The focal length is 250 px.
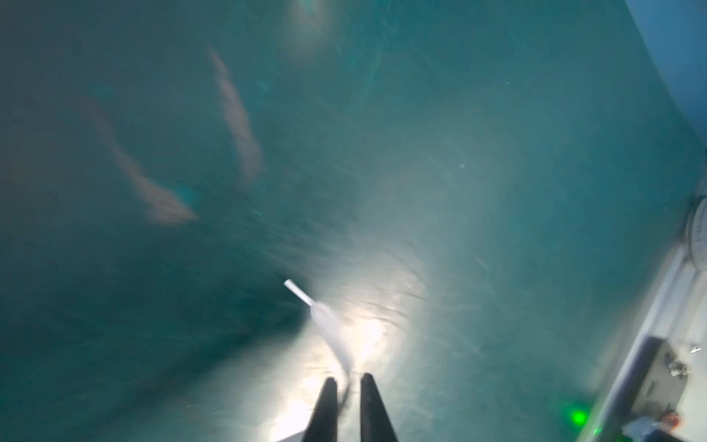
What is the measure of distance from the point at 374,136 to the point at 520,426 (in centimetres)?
21.4

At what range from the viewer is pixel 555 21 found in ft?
0.558

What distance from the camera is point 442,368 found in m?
0.154

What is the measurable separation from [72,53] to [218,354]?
0.125 metres

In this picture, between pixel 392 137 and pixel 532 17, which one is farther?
pixel 532 17

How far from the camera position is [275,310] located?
12.1 cm

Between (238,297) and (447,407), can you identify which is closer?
(238,297)

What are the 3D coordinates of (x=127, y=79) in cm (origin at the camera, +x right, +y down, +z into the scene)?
(-8.8, -6.1, 9.9)

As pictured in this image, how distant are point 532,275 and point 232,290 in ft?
0.637

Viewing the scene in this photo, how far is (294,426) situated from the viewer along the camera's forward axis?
127 mm

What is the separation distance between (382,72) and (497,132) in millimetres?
85

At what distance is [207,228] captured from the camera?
0.362 ft

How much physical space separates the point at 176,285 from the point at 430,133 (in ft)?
0.489

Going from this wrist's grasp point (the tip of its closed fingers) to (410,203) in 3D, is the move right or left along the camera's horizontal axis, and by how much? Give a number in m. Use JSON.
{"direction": "right", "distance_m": 0.036}

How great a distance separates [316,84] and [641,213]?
285 mm

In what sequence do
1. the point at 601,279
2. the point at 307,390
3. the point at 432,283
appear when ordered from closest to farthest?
the point at 307,390, the point at 432,283, the point at 601,279

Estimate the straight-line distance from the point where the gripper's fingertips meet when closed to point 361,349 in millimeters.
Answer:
43

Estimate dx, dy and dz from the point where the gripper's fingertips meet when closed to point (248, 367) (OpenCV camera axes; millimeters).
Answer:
(-47, 5, 24)

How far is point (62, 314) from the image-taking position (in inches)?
3.77

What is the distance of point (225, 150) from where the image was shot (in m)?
0.111

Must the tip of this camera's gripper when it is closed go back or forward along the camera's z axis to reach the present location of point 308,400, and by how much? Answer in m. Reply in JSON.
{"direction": "forward", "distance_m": 0.034}

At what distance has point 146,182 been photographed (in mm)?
102

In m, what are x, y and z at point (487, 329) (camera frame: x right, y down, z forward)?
(0.092, 0.055, 0.164)

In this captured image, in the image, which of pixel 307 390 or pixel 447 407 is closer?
pixel 307 390

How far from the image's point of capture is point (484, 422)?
0.167 meters

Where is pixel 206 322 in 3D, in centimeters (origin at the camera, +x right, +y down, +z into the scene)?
(-6.5, 3.4, 11.2)

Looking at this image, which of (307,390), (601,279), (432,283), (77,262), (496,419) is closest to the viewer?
(77,262)
